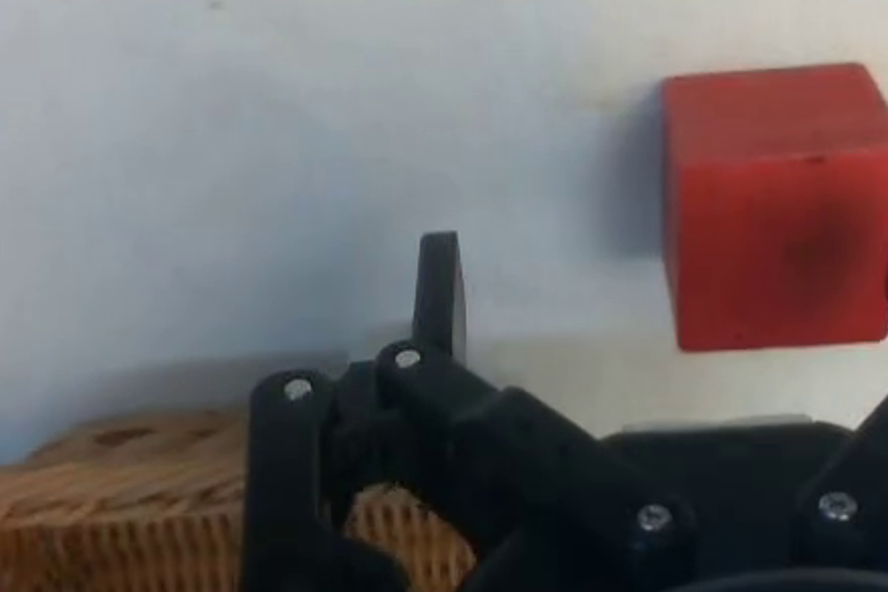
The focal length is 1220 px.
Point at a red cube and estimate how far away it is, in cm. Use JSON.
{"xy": [782, 205], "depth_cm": 26.0}
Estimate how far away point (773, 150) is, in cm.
25.7
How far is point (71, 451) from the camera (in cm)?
33.7
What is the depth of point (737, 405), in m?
0.358
